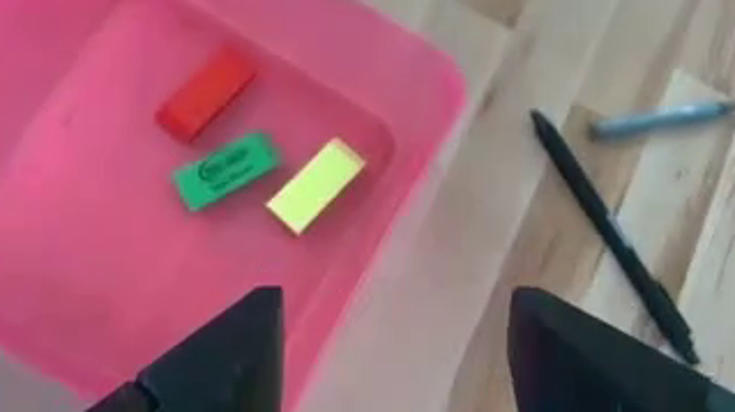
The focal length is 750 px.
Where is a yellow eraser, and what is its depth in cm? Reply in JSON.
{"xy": [332, 166], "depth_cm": 35.1}
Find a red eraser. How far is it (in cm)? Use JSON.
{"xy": [206, 95], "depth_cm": 35.0}
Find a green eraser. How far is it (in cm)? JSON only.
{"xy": [210, 178], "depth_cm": 33.9}
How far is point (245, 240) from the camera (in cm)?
34.3
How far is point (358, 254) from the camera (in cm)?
34.5
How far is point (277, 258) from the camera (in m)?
0.343
